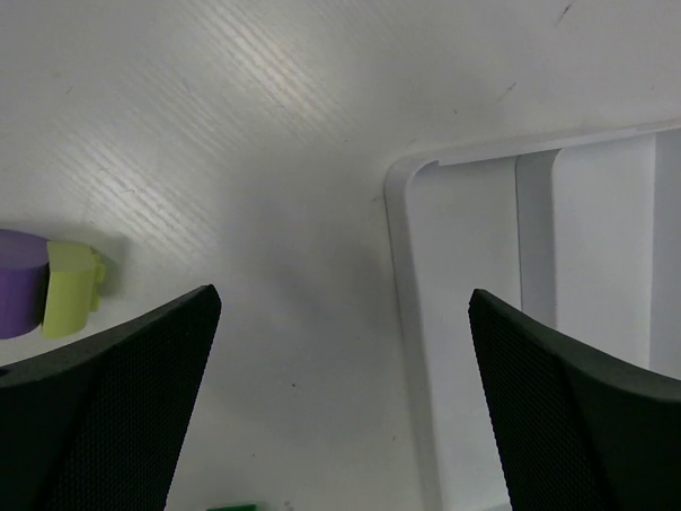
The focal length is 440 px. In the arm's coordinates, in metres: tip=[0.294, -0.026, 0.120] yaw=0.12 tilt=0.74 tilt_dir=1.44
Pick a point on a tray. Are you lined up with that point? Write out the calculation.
Tray: at (397, 183)
Going straight down, the gripper lands at: (307, 240)
Offset right in the picture ≈ 0.046 m
Offset up in the picture ≈ 0.034 m
Picture right, in the arm's axes = (cos(yaw), sin(yaw)) = (cos(0.12), sin(0.12)) = (0.993, 0.120)
Picture up, in the arm's axes = (-sin(yaw), cos(yaw)) = (-0.120, 0.993)
Move = offset right × picture right + offset up × picture up = 0.046 × (0.993, 0.120) + 0.034 × (-0.120, 0.993) = (0.042, 0.039) m
Goal = tip + move = (0.294, -0.026) + (0.042, 0.039) = (0.336, 0.013) m
Length of the move = √(0.042² + 0.039²) = 0.057 m
Lined up (within 0.02 m)? 0.057 ≥ 0.02, so no
